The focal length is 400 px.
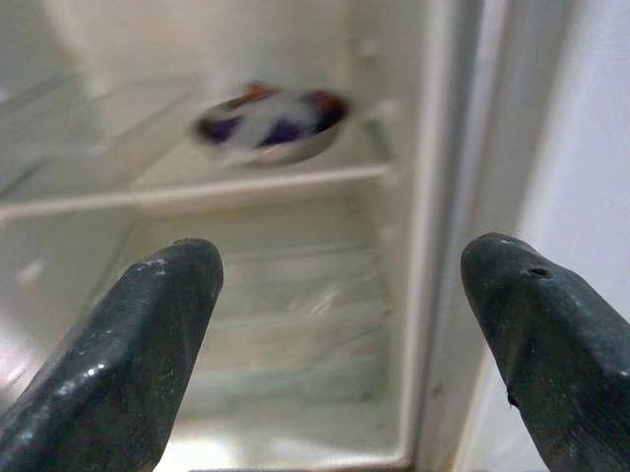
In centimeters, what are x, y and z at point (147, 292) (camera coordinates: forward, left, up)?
(6.7, 2.9, -0.9)

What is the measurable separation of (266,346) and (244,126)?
0.956ft

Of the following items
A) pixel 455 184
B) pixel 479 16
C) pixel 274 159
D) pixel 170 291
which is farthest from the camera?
pixel 274 159

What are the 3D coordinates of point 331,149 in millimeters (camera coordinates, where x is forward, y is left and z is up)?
(374, -13, 81)

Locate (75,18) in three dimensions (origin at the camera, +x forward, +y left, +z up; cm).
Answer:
(50.1, 30.5, 27.5)

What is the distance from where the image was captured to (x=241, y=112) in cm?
40.4

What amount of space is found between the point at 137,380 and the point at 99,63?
597 mm

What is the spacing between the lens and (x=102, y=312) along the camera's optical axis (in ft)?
0.208

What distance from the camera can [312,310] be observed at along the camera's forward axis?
481 millimetres

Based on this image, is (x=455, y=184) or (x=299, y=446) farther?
(x=299, y=446)

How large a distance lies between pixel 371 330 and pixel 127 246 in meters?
0.401

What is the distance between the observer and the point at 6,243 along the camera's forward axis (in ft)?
1.321

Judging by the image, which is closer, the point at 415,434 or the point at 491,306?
the point at 491,306

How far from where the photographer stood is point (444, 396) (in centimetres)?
36.9

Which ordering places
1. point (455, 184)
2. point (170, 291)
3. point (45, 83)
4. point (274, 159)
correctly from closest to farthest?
point (170, 291)
point (455, 184)
point (274, 159)
point (45, 83)

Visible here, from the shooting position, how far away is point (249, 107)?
0.408 m

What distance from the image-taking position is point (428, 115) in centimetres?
23.8

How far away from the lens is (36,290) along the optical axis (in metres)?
0.437

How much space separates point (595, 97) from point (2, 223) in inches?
19.34

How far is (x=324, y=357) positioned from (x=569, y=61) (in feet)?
1.530

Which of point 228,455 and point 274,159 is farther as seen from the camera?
point 228,455

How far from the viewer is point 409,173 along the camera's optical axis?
11.74 inches

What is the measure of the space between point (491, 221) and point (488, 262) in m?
0.171
